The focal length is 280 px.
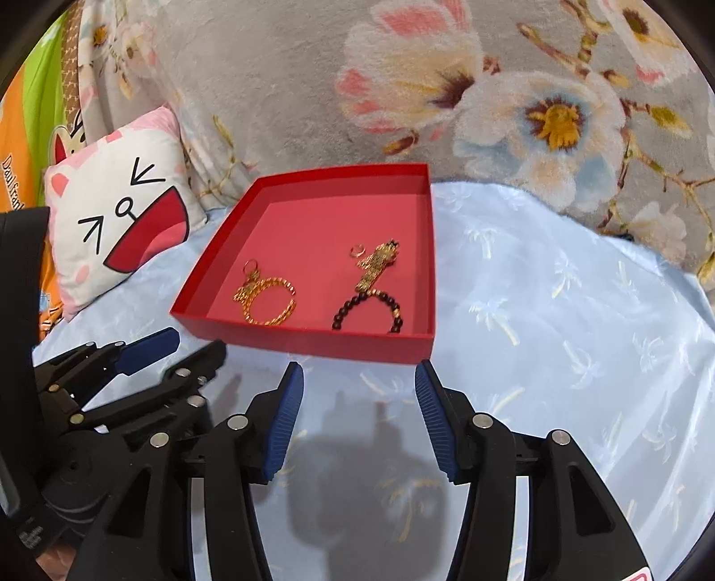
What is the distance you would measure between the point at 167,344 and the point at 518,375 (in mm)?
263

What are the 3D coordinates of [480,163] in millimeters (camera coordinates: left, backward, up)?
(-150, -291, 171)

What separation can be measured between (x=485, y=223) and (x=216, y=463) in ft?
1.041

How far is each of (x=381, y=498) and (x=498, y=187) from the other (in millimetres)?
345

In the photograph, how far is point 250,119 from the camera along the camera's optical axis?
0.331m

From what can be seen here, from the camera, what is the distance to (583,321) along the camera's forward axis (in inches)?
7.68

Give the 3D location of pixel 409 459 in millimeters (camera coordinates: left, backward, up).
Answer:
(-33, -159, -105)

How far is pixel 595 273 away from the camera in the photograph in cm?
21.4

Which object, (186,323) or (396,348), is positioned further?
(186,323)

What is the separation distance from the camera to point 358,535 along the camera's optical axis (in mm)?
124

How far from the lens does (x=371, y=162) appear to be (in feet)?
1.141

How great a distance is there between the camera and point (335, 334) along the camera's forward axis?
0.189m

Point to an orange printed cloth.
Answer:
[17, 148]

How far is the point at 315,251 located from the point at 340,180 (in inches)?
4.53

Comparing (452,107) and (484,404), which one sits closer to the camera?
(484,404)

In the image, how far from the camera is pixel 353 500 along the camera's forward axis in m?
0.142

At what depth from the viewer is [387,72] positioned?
0.756 ft
